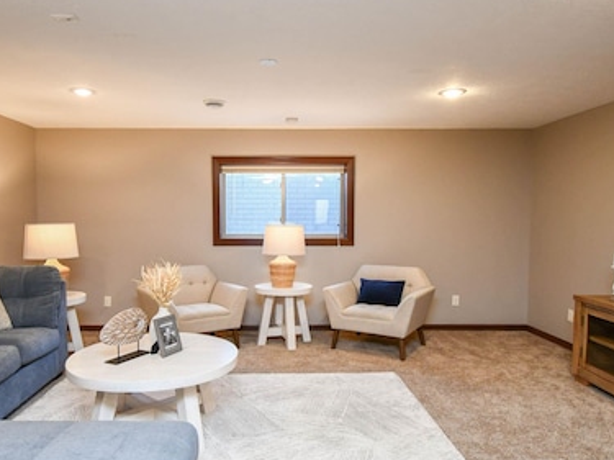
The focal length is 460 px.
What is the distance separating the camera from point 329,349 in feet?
14.4

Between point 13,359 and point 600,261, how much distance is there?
15.2 feet

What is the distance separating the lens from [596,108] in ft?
14.0

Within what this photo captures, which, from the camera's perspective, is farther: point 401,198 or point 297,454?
point 401,198

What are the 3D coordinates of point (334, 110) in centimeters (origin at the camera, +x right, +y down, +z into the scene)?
(24, -107, 424)

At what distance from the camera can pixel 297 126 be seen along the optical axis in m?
5.04

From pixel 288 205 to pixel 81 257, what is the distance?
94.5 inches

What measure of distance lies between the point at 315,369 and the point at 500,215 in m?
2.85

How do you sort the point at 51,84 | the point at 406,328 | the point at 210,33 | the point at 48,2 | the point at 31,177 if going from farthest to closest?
the point at 31,177 → the point at 406,328 → the point at 51,84 → the point at 210,33 → the point at 48,2

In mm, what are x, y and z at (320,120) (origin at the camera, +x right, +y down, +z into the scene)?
(117, -1086, 4657)

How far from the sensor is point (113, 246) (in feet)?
16.4

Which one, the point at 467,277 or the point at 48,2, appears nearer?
the point at 48,2

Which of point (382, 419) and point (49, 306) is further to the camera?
point (49, 306)

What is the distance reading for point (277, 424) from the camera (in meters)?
2.73

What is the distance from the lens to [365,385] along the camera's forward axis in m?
3.44

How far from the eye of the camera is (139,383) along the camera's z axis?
7.29 feet

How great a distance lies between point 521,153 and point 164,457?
5.01 m

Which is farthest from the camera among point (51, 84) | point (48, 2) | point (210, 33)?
point (51, 84)

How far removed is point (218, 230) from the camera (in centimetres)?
509

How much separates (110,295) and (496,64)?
4.32 m

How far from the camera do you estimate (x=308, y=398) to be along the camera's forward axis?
3149 mm

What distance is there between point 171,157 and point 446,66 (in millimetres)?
3105

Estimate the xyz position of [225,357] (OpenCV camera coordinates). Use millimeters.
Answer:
(-475, 737, 2588)
